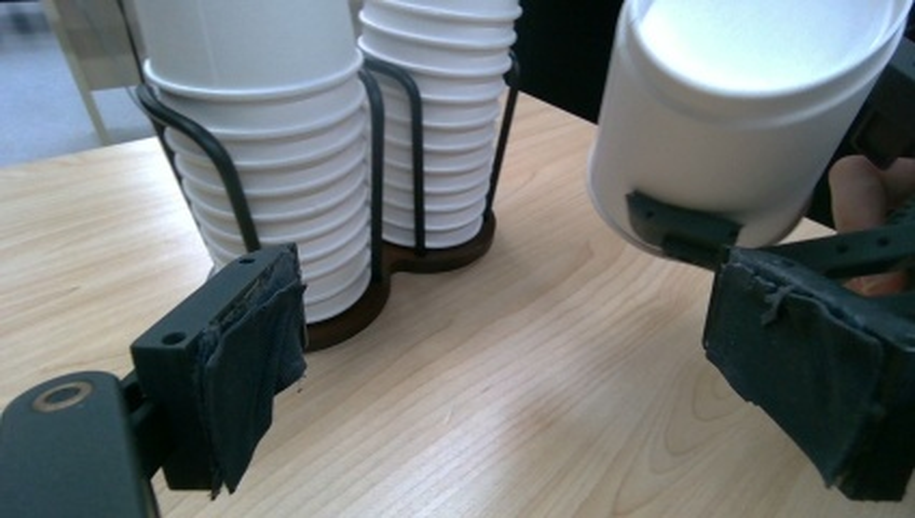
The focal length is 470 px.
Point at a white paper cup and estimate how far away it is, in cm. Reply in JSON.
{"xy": [223, 44], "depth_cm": 16.1}
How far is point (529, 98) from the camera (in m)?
0.584
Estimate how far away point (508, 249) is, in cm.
33.9
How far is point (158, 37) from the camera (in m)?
0.167
